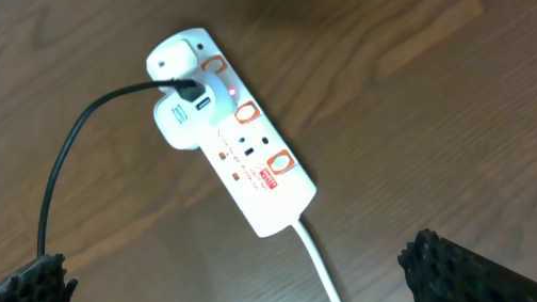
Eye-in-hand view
- Estimate how much forward motion is left before the fingertips draw even with the white adapter seen at (215, 121). Measure in m. Leave out the unit.
= 0.199
- Sideways move to line up with the white adapter seen at (215, 121), please. Measure in m.
= left: 0.007
